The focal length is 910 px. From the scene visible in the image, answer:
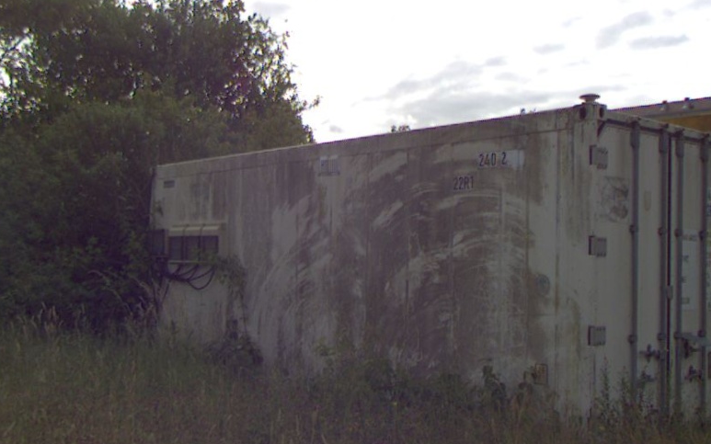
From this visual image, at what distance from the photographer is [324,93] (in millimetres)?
12461

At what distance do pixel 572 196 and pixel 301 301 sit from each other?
10.3 feet

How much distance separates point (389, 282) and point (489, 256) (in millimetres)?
1118

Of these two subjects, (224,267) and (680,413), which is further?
(224,267)

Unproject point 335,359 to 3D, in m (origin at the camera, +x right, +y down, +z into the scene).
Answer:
(-0.17, 1.08, 7.41)

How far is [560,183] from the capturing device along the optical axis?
23.2 feet

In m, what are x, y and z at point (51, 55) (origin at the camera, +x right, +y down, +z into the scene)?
(-5.55, -2.93, 16.31)

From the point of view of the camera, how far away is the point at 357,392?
6.66m

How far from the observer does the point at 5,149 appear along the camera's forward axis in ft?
35.7

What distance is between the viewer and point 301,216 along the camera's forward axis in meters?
9.12

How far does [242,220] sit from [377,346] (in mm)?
2326

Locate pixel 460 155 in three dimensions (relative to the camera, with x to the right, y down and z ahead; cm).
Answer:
(86, -53, 773)

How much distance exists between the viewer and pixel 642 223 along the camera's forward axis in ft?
23.8

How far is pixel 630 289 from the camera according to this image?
720cm

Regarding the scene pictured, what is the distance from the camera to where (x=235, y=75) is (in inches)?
683

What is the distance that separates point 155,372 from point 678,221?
455cm

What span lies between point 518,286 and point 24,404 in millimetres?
3913

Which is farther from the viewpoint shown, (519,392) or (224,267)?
(224,267)

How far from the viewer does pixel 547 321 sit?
707 centimetres

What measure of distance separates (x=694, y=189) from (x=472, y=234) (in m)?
1.95

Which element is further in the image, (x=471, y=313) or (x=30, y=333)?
(x=30, y=333)

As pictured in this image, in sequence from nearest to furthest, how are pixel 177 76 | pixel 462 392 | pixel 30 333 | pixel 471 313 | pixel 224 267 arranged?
1. pixel 462 392
2. pixel 471 313
3. pixel 30 333
4. pixel 224 267
5. pixel 177 76

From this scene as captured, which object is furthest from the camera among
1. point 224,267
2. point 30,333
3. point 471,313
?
point 224,267
